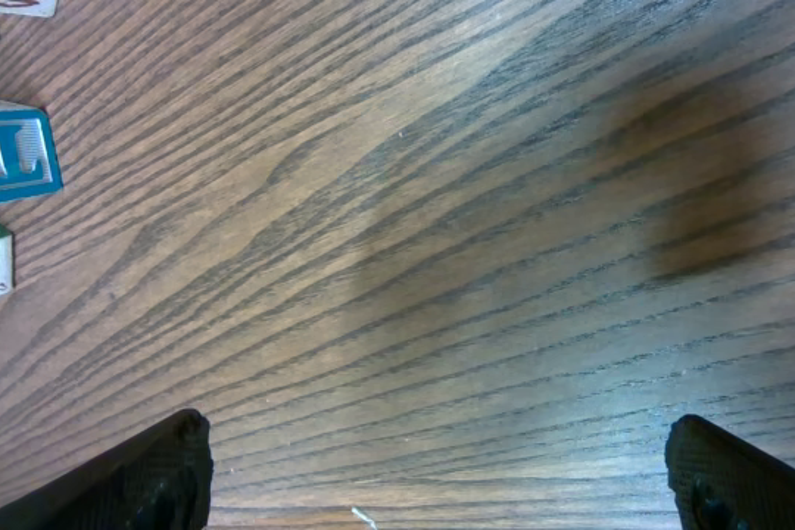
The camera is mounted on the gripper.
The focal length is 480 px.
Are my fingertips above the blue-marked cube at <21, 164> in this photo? no
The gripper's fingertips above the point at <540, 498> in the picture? yes
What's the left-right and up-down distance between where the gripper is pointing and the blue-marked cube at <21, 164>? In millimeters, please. 147 millimeters left and 35 millimeters up
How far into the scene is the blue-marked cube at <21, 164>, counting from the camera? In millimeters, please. 161 millimeters
